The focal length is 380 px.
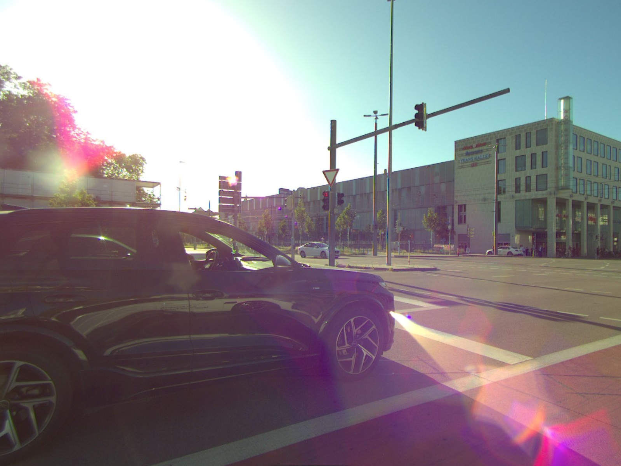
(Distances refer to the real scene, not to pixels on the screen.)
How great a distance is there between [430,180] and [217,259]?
259 ft

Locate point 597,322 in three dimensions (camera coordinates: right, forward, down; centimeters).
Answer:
(509, 674, 153)

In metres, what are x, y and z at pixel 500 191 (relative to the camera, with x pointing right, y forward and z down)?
(33.04, 66.14, -6.91)

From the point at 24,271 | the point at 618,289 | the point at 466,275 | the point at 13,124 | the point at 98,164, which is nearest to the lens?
the point at 24,271

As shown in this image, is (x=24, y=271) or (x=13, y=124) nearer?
(x=24, y=271)

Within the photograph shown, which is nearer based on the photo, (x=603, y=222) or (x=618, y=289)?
(x=618, y=289)

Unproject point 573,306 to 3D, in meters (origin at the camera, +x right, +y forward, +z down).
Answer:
(5.77, 8.32, 1.55)

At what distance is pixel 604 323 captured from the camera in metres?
6.66

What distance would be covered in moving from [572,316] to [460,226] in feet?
228

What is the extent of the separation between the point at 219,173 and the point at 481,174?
53.5 meters

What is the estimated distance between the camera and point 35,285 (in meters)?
2.55

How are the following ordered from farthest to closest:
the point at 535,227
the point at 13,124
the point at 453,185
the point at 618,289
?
1. the point at 453,185
2. the point at 535,227
3. the point at 13,124
4. the point at 618,289

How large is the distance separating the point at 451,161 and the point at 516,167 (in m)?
12.7

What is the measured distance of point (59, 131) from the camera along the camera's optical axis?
174ft

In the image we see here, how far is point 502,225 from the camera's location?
6587 centimetres

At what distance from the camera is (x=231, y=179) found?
33180 millimetres

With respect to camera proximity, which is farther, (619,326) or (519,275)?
(519,275)

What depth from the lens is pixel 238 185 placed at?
33363mm

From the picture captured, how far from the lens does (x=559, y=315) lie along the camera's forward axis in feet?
23.8

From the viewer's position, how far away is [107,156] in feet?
237

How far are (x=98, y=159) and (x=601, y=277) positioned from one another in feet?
219

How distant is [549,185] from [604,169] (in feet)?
65.1

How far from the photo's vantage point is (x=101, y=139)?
63.4 metres
